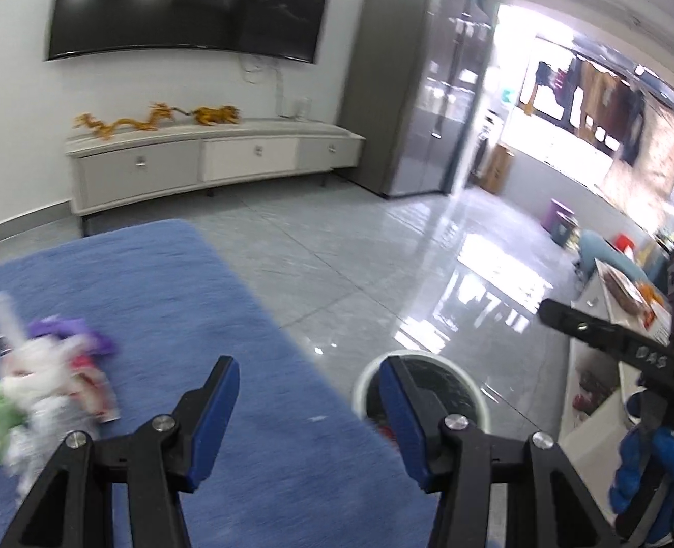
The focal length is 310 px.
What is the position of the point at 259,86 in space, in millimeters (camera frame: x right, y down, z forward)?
(-430, -1107, 1556)

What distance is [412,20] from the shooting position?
1470 mm

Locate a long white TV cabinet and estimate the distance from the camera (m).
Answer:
(213,167), 1.366 m

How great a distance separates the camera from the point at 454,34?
5.227 ft

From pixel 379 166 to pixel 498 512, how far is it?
203.6 centimetres

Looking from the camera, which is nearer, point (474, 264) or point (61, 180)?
point (61, 180)

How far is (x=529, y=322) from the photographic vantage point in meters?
1.355

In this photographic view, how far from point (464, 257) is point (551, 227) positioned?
6.860ft

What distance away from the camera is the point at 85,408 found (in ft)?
0.486

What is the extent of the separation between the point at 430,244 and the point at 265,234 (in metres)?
0.920

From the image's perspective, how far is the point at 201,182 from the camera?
136.7 cm

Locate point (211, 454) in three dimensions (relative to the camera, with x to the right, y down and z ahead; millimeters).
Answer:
(-35, 52, 73)

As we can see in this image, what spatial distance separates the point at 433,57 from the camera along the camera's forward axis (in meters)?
1.594

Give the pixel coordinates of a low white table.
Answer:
(592, 300)

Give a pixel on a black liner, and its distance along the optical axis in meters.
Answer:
[467,388], 0.504 meters

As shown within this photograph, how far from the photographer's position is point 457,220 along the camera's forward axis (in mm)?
2238

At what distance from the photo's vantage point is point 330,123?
7.032 feet

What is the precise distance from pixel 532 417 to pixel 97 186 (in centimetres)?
188.2

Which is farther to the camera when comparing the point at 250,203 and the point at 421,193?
the point at 421,193

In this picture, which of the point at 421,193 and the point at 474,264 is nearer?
the point at 474,264
